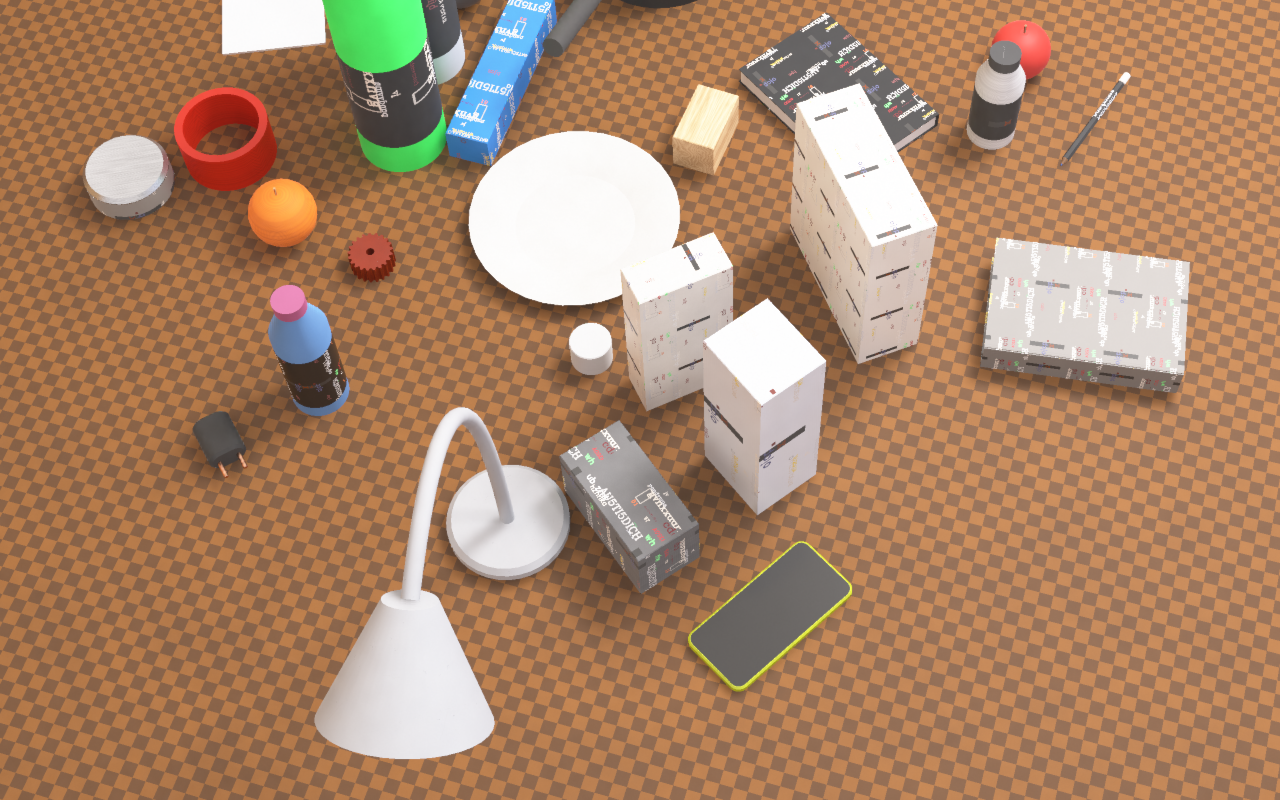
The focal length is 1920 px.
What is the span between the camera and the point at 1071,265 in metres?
1.801

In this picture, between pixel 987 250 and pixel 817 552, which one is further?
pixel 987 250

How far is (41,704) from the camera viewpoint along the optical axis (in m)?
1.659

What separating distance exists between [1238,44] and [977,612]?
70.0 cm

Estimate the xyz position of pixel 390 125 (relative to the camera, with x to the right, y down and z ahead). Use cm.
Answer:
(-24.1, -26.5, 186.0)

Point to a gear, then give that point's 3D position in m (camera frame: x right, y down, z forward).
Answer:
(371,257), at (-0.258, -0.137, 1.851)

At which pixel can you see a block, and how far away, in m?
(705, 129), 1.883 m

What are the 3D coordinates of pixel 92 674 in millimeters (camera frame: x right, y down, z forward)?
(-476, 238, 1671)

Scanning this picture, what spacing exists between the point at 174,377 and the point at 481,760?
0.488 meters

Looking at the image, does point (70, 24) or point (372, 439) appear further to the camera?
point (70, 24)

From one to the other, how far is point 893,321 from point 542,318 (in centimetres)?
33.4

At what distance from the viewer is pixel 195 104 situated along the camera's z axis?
75.47 inches

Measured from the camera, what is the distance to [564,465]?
168.6 cm

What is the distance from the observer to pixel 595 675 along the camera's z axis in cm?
165.3

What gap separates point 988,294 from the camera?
1.828 m

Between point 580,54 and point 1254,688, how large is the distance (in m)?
0.913

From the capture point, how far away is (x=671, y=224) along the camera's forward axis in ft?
6.110

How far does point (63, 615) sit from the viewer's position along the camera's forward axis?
1700 mm
